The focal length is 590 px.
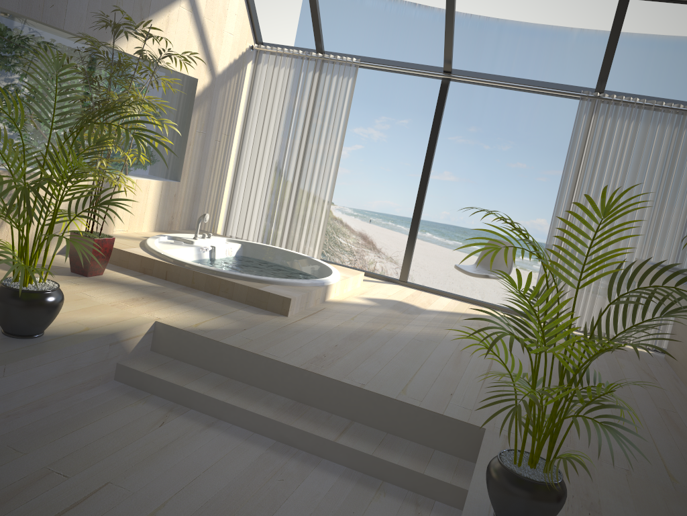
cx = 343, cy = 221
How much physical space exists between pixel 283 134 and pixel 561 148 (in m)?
10.8

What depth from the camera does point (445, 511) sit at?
2.46 meters

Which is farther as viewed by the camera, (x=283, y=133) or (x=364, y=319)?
(x=283, y=133)

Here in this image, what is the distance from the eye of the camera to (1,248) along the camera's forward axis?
8.89 feet

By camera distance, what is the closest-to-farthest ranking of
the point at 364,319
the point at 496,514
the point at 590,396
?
the point at 590,396, the point at 496,514, the point at 364,319

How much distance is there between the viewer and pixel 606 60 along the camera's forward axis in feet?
16.5

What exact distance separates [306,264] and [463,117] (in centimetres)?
1122

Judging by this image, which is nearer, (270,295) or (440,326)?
(270,295)

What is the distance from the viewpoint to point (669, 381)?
4.26m

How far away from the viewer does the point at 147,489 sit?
7.22 feet

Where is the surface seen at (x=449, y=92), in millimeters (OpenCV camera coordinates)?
(2803, -3420, 15654)

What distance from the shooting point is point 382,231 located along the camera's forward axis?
1607 centimetres

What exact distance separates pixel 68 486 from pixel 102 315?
1.21 meters

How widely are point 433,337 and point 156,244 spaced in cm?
233

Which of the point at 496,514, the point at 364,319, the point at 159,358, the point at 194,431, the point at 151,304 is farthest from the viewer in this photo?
the point at 364,319

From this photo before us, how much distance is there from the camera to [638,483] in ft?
8.12

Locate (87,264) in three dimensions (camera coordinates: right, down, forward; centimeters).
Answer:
(-167, 27, 387)

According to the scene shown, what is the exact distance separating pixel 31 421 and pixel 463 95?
14459 millimetres

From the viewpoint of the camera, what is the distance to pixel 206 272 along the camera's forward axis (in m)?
4.15

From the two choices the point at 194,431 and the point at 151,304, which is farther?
the point at 151,304

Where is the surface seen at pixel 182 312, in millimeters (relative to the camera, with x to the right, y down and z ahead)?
(-959, 539, 3546)

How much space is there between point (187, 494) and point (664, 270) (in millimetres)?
1838

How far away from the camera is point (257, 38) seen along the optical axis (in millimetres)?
6255
